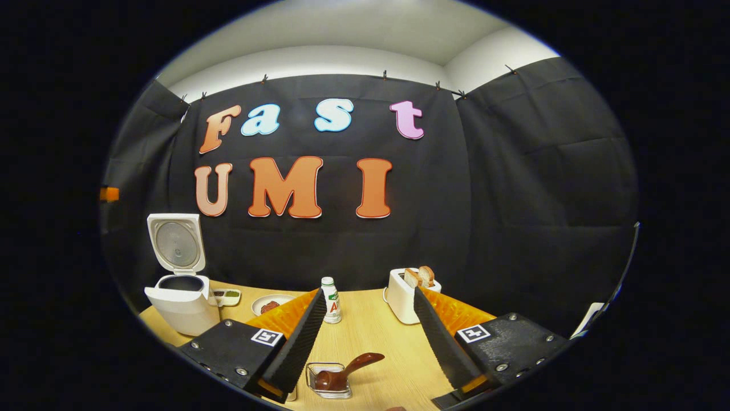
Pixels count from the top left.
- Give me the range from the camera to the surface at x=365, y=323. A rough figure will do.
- 447 millimetres.
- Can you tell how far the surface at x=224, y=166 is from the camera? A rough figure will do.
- 698 millimetres.
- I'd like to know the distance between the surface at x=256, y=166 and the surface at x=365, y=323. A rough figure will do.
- 838 millimetres.
